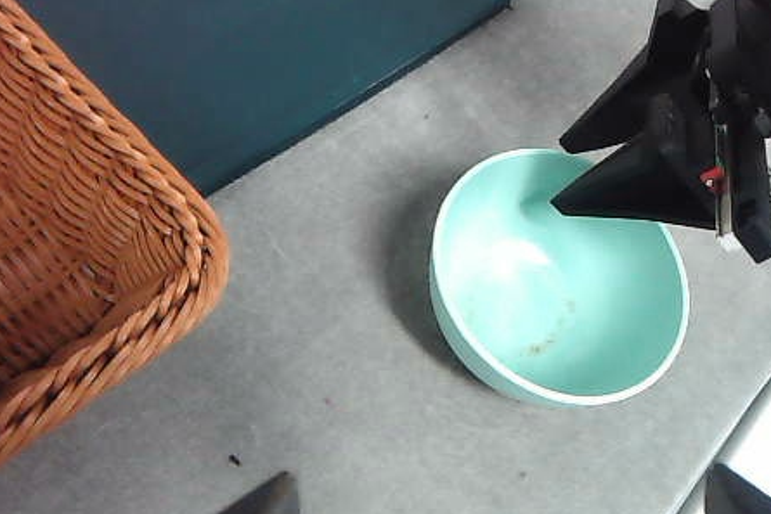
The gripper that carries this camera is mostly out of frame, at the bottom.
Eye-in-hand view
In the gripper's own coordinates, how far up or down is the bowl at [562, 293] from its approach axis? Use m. In gripper coordinates, the vertical correction needed to align with the bowl at [562, 293] is 0.06 m down.
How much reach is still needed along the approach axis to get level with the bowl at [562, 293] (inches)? Still 11 in.
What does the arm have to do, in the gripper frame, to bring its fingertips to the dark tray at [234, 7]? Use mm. Move 134 mm to the left, 71 mm up and 310 mm forward.
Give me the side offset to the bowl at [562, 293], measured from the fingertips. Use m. About 0.03 m to the right.
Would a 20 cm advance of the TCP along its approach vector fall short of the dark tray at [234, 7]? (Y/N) Y
